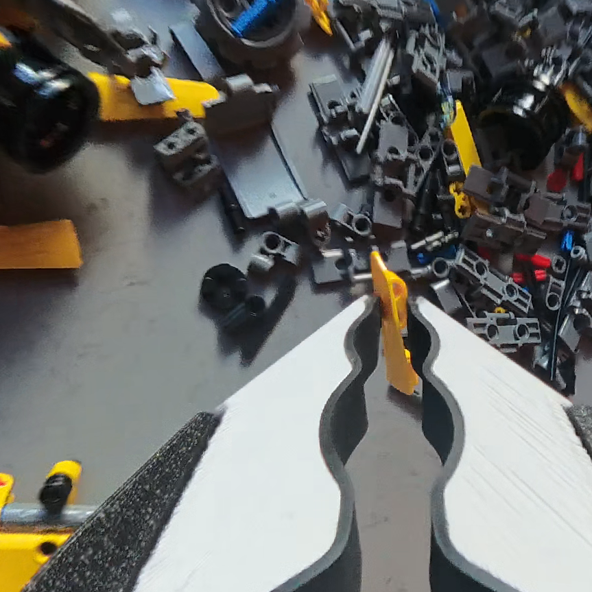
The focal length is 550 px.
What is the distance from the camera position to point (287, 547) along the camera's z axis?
7.0 cm

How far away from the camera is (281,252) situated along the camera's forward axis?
0.199 meters

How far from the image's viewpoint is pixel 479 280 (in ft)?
0.667

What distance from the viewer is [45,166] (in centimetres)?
17.6

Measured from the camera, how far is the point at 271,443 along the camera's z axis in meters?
0.089

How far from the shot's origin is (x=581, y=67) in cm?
22.5

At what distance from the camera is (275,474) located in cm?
8.2

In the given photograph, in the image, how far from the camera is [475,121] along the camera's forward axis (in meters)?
0.220
